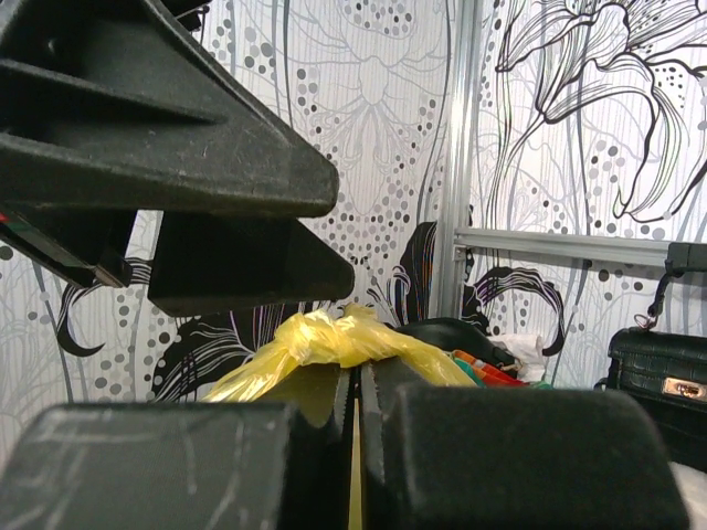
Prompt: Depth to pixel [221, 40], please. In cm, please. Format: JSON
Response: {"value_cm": 57.6}

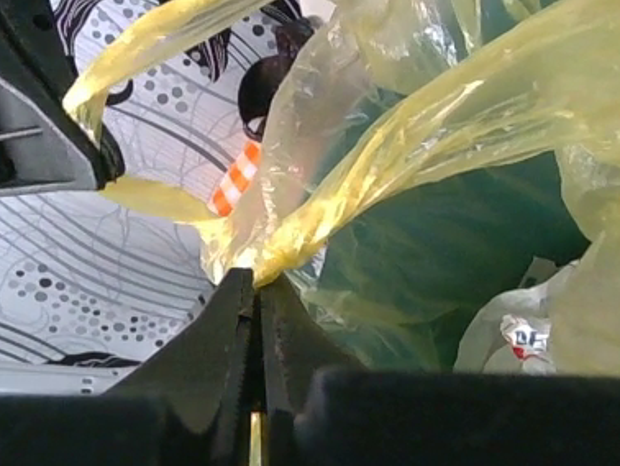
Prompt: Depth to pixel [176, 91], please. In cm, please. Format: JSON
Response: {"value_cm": 82.0}

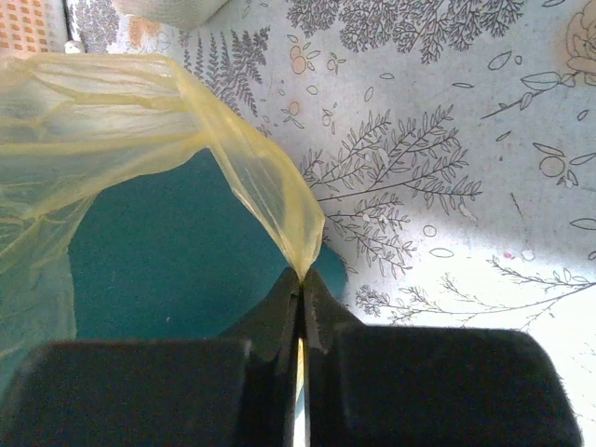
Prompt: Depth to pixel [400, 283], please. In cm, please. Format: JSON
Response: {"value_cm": 18.6}

